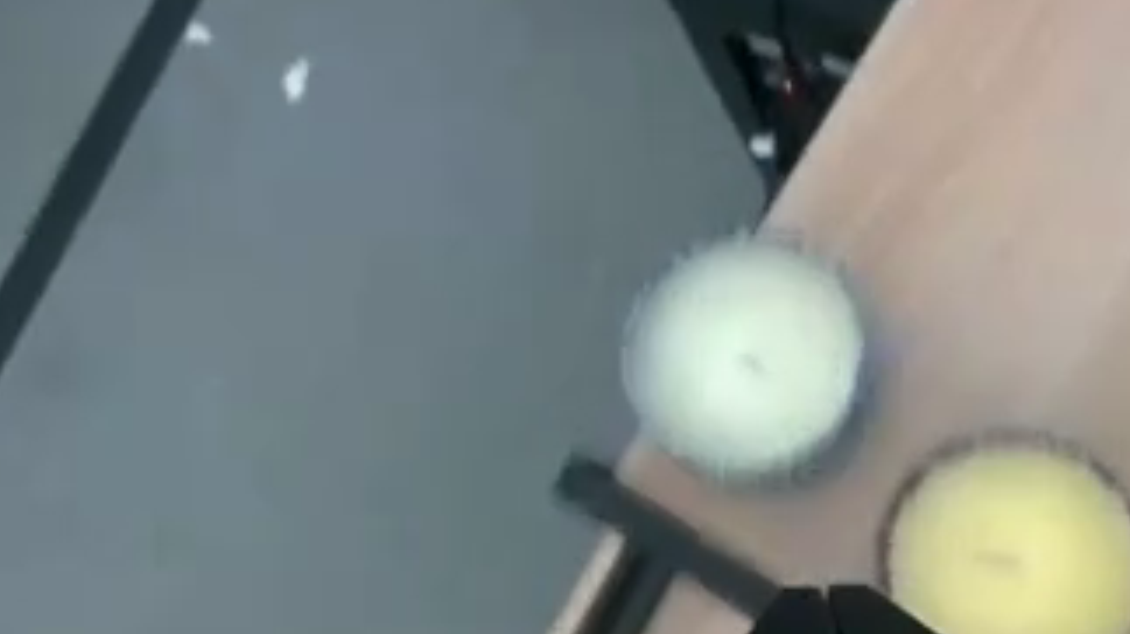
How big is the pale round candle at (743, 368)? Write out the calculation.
Physical size ≈ 5.7 cm
Opposite edges: (743, 236), (743, 478)
Apparent size = 478 - 236 = 242 px
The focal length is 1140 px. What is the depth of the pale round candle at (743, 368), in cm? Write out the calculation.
Distance from the camera = focal length * physical size / apparent size = 1140 * 5.7 / 242 = 26.9 cm
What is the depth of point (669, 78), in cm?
134.2
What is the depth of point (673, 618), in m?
0.301
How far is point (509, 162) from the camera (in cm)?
137.9
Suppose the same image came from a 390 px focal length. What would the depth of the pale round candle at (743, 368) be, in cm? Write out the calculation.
Distance from the camera = focal length * physical size / apparent size = 390 * 5.7 / 242 = 9.2 cm
